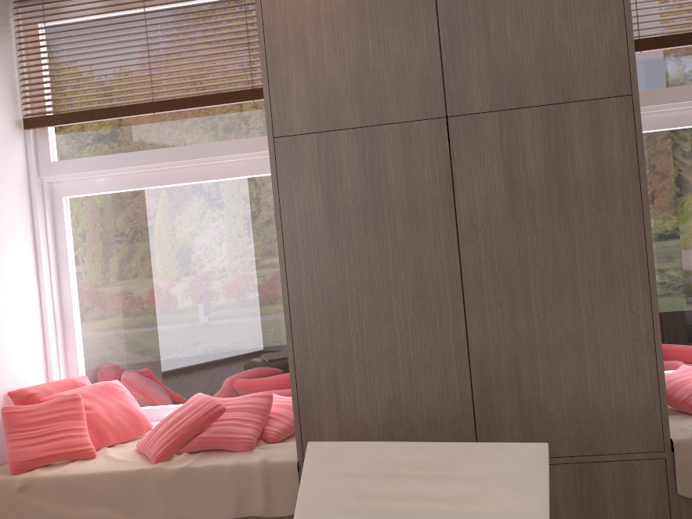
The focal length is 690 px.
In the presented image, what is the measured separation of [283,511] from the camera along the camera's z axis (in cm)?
271

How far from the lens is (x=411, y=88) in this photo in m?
2.66

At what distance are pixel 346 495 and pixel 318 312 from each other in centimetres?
92

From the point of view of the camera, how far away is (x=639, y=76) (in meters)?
3.16

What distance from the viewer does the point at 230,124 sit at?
3.46 meters

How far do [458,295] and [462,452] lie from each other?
2.87 feet

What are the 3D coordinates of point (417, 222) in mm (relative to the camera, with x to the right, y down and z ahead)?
(274, -142, 2658)

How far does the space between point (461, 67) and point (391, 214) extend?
613 mm

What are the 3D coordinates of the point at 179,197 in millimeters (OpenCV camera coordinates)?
(-849, -317, 3569)

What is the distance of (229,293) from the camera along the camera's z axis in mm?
3527

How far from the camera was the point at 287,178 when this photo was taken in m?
2.74

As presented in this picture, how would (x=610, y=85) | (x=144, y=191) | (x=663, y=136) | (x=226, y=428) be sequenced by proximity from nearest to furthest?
(x=610, y=85) < (x=226, y=428) < (x=663, y=136) < (x=144, y=191)

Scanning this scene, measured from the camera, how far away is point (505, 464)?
180 cm

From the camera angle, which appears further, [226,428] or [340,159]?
[226,428]

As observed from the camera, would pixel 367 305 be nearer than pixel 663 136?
Yes

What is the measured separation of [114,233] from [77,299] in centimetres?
40

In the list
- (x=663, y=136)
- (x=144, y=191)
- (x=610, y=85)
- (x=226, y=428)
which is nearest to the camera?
(x=610, y=85)

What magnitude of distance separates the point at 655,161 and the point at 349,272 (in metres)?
1.59

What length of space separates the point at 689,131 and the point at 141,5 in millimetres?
2712

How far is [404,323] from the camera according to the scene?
2.67 metres

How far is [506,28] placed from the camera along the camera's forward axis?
2605 mm

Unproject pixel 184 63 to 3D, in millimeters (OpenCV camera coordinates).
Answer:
(-782, -947, 3406)

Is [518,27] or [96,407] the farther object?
[96,407]
